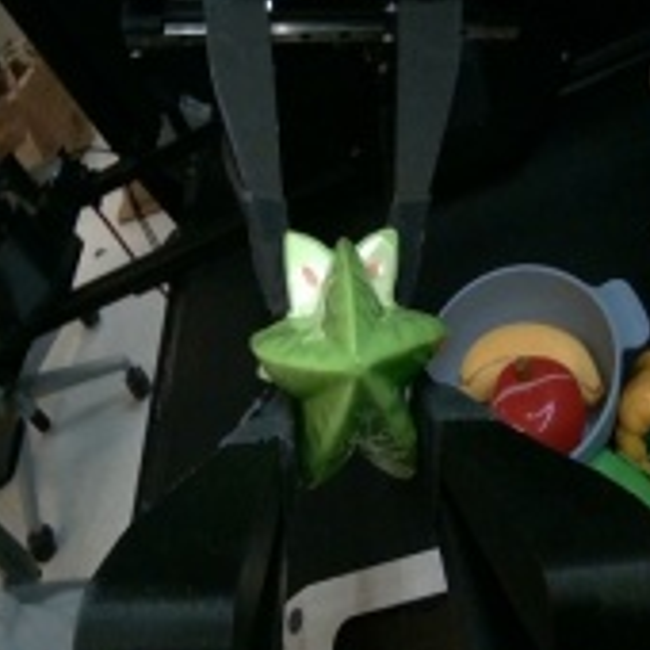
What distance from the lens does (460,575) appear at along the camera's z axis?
4.54 inches

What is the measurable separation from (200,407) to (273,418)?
43.7cm

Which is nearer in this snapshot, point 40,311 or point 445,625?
point 445,625

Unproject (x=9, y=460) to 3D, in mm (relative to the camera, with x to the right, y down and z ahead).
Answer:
(-398, 128, 749)

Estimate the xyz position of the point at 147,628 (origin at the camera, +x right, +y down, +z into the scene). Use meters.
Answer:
(-0.021, 0.027, 0.071)

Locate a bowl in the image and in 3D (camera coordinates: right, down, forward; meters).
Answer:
(537, 300), at (0.137, -0.012, 0.388)

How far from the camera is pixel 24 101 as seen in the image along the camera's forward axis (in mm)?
2226

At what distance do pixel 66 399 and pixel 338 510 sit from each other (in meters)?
1.804

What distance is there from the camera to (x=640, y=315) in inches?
13.30

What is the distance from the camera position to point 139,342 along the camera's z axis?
1.935 metres

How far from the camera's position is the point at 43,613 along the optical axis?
0.710 metres

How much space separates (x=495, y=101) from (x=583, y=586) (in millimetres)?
490

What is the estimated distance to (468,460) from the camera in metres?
0.102

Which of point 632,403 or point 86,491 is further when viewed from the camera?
point 86,491

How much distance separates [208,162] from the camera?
753 millimetres

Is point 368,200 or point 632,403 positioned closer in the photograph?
point 632,403

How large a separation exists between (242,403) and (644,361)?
1.029 ft

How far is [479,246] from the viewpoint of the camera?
0.490m
